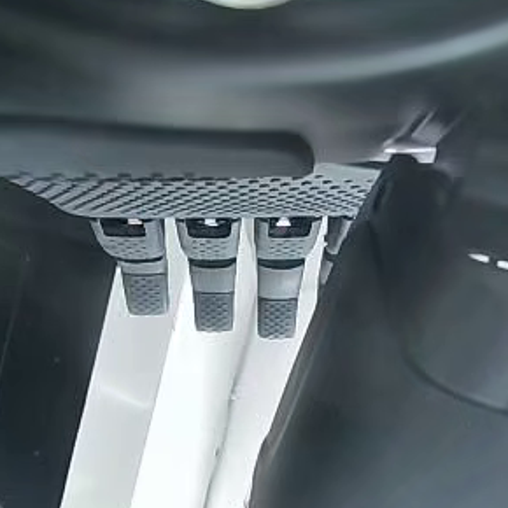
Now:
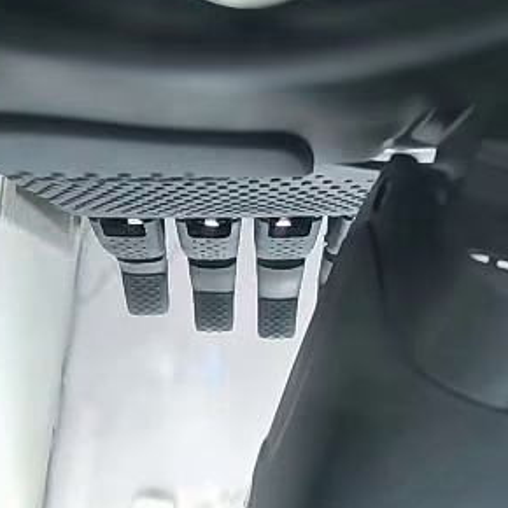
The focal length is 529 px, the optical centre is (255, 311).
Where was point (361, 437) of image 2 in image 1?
on the gripper
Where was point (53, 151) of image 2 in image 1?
on the gripper
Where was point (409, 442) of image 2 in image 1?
on the gripper
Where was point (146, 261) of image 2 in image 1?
on the gripper
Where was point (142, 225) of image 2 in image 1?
on the gripper
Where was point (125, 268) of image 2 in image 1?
on the gripper
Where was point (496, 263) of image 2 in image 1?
on the gripper
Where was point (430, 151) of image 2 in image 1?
on the gripper
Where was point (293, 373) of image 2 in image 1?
on the gripper
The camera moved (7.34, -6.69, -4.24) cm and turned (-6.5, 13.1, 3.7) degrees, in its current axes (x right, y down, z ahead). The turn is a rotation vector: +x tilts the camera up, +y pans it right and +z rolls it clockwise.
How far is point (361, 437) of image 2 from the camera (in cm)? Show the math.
In image 1: it moves with the camera, so can't triangulate
Depth ≈ 6.0 cm
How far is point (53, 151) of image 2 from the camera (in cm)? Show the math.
In image 1: it moves with the camera, so can't triangulate
Depth ≈ 6.1 cm
